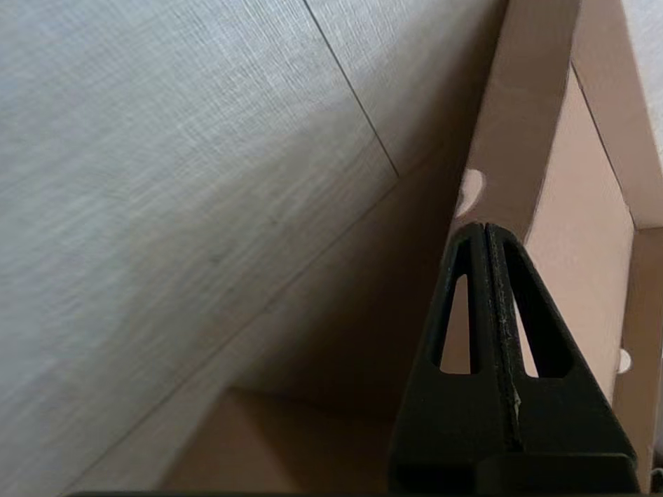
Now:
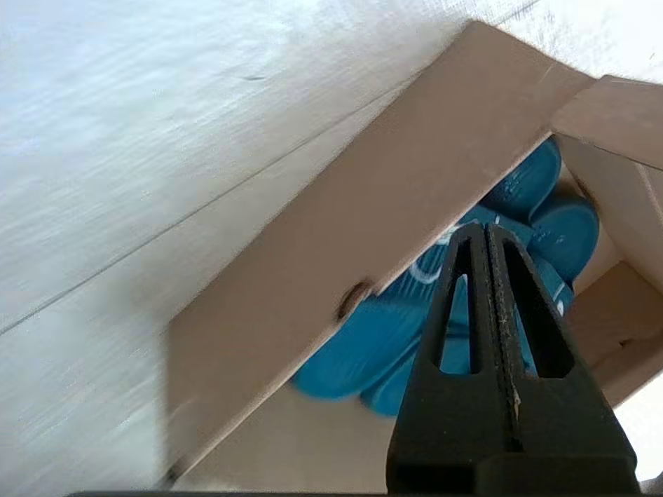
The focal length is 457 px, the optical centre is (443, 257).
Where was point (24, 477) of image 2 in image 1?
out of view
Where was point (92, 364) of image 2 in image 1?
out of view
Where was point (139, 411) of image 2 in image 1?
out of view
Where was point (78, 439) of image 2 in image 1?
out of view
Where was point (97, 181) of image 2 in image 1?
out of view
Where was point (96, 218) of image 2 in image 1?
out of view
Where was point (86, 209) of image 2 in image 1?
out of view
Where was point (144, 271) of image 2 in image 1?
out of view
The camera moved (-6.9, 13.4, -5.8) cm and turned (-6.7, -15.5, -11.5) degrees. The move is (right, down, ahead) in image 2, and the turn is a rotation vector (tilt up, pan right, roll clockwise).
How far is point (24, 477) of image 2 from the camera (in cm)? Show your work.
In image 1: out of view, so can't triangulate
Estimated depth ≈ 35.8 cm
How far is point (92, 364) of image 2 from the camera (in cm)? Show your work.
In image 1: out of view, so can't triangulate
Estimated depth ≈ 32.4 cm
